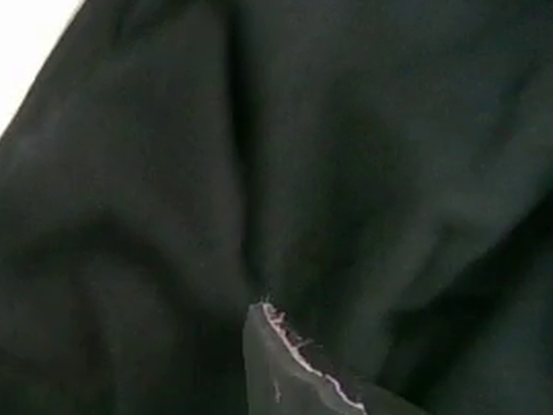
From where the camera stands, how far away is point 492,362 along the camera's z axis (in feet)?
0.649

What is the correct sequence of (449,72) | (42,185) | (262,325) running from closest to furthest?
(262,325)
(42,185)
(449,72)

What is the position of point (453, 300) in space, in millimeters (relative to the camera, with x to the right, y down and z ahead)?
(41, 22, 200)

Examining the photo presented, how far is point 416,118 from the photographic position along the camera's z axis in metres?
0.198

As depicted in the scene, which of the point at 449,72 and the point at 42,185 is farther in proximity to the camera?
the point at 449,72

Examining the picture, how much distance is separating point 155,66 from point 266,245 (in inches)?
1.96

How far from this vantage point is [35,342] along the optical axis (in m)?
0.183

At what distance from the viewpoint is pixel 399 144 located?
7.75 inches

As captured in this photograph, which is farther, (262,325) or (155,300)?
(155,300)

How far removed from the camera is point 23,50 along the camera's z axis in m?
0.193

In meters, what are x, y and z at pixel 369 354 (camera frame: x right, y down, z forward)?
(0.021, 0.035, 0.194)

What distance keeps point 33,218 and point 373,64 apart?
3.44 inches

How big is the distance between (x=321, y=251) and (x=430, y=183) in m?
0.029

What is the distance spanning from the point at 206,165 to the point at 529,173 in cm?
7.7

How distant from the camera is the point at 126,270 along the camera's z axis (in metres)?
0.186

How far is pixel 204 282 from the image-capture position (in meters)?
0.189

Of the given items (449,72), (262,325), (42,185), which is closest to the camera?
(262,325)

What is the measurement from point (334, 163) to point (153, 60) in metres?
0.049

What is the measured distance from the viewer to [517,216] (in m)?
0.202

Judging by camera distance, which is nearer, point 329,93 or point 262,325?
point 262,325

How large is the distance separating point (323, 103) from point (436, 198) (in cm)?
3.4

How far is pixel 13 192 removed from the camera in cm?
18.1

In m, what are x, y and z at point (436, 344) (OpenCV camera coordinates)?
(0.037, 0.033, 0.200)
